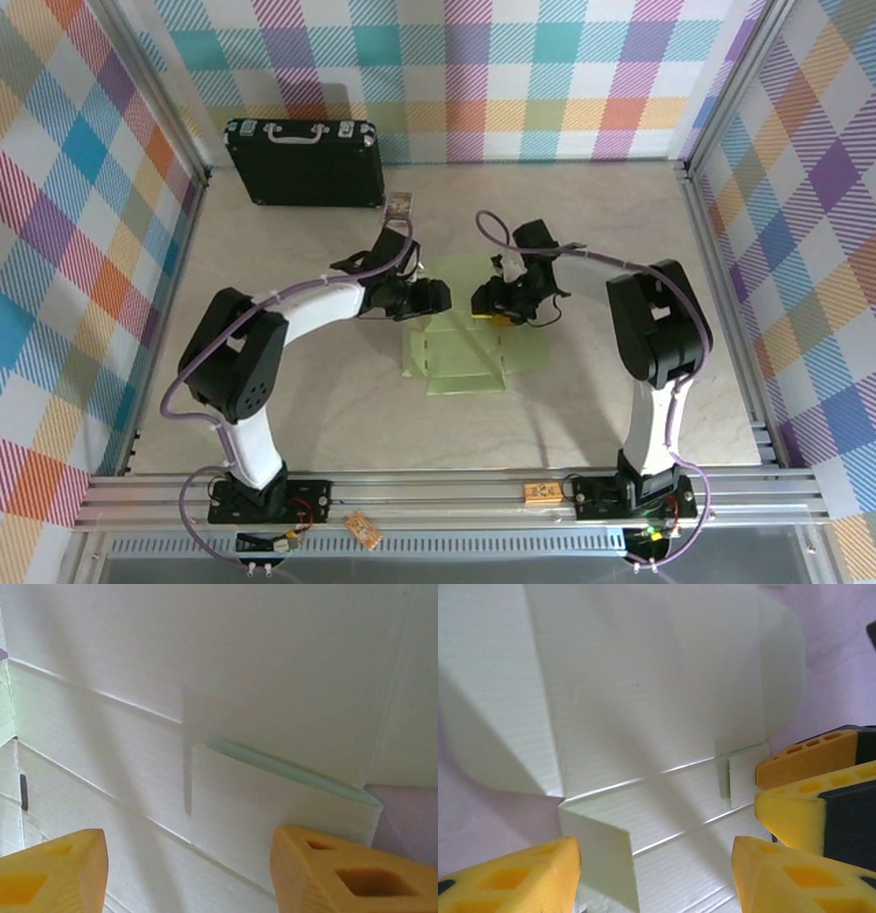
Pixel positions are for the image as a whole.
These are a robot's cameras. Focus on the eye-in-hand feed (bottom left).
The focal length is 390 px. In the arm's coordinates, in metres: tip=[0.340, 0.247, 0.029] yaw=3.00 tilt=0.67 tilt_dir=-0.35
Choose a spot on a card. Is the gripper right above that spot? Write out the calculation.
Card: at (217, 596)
Going straight down, the gripper lands at: (228, 815)
Error right in the picture ≈ -0.003 m
Error up in the picture ≈ 0.057 m
Picture right, in the arm's axes = (cos(yaw), sin(yaw)) = (cos(3.00), sin(3.00)) = (-0.990, 0.141)
Picture up, in the arm's axes = (-sin(yaw), cos(yaw)) = (-0.141, -0.990)
Move = error right × picture right + error up × picture up = -0.003 × (-0.990, 0.141) + 0.057 × (-0.141, -0.990) = (-0.005, -0.057) m
Target = tip + move = (0.340, 0.247) + (-0.005, -0.057) = (0.335, 0.190) m
Distance to move = √((-0.005)² + (-0.057)²) = 0.057 m
Lined up (within 0.02 m)? 0.057 ≥ 0.02, so no
